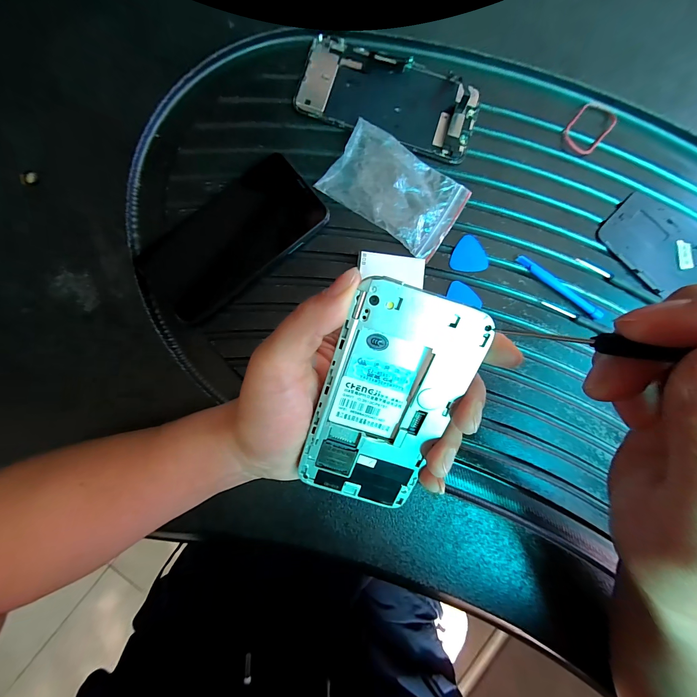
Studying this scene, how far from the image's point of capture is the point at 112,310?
24.2 centimetres

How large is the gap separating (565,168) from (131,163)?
0.361m

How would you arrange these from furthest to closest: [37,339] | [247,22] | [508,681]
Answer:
[508,681]
[247,22]
[37,339]

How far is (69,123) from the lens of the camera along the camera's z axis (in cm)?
24.9

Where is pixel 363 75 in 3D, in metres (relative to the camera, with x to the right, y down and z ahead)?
(0.012, -0.230, 0.264)

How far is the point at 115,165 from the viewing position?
9.77 inches

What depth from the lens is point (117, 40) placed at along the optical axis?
255mm

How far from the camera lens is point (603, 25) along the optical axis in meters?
0.273

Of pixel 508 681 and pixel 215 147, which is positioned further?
pixel 508 681

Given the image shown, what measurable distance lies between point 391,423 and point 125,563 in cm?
109.8

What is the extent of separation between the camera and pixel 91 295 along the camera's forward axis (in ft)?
0.794

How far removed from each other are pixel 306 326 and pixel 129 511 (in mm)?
152

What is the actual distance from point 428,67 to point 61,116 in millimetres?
301

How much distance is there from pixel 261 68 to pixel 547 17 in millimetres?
255

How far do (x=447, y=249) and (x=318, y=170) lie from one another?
124mm

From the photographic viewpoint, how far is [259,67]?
263 mm

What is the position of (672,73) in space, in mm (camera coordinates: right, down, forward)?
(286, -243, 276)

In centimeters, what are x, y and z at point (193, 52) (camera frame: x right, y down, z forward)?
(-12.7, -24.3, 25.7)

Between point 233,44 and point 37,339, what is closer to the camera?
point 37,339

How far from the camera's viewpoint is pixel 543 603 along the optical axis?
239 mm

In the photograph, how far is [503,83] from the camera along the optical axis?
0.271 meters

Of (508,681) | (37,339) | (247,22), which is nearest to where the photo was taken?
(37,339)

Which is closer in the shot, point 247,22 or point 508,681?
point 247,22
